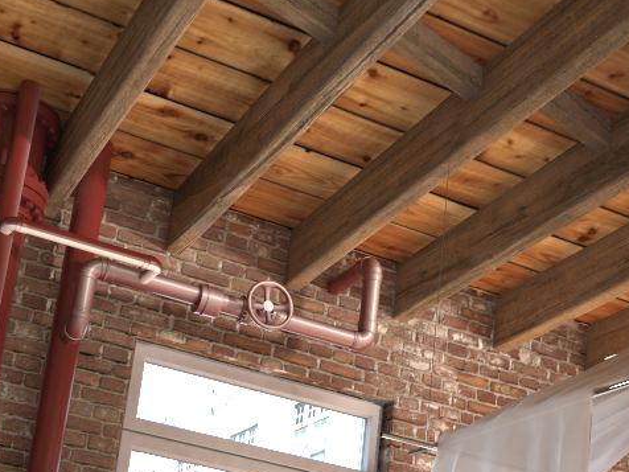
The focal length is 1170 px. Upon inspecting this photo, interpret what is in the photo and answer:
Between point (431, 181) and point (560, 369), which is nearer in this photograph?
point (431, 181)

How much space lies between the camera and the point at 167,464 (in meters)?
4.89

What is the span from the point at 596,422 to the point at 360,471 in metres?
1.69

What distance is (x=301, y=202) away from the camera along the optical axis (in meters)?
5.26

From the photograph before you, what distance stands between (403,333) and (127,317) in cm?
139

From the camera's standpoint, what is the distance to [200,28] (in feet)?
13.9

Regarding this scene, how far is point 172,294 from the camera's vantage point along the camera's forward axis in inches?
183

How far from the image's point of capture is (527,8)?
13.3 ft

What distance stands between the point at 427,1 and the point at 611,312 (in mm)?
2879

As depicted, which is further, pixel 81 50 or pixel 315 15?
pixel 81 50

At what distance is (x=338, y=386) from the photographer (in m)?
5.34

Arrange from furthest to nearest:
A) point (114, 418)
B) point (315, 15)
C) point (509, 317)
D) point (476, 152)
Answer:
1. point (509, 317)
2. point (114, 418)
3. point (476, 152)
4. point (315, 15)

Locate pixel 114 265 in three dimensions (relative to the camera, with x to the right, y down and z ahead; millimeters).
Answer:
(-781, 112, 4553)

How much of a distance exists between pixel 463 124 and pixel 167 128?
1223 mm

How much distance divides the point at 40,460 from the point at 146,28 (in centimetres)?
162

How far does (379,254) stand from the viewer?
18.5 feet

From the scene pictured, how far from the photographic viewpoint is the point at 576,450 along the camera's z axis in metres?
3.23

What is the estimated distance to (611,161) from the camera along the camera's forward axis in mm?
4471

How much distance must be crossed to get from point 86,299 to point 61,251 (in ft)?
1.69

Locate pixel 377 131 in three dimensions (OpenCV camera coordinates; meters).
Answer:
(0.24, -0.40, 4.73)

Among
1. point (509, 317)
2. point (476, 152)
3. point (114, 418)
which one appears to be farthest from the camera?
point (509, 317)

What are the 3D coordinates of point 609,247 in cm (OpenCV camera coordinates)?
(130, 6, 527)
